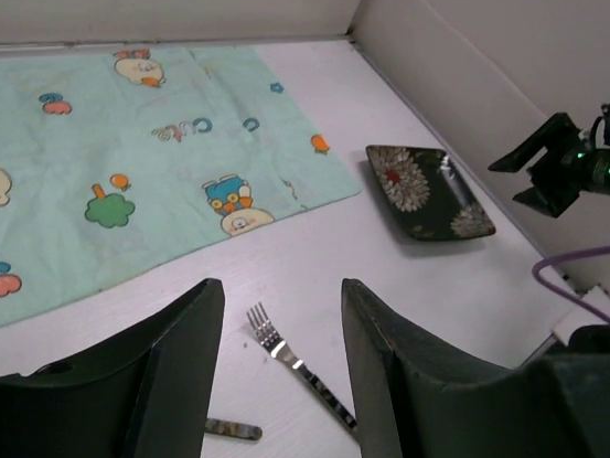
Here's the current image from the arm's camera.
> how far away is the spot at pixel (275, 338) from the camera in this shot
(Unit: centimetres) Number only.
47.8
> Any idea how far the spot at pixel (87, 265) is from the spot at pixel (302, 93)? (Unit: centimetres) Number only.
48.2
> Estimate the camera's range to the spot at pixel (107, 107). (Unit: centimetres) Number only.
57.6
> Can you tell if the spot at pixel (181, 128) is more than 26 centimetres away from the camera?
yes
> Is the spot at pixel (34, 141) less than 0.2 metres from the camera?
no
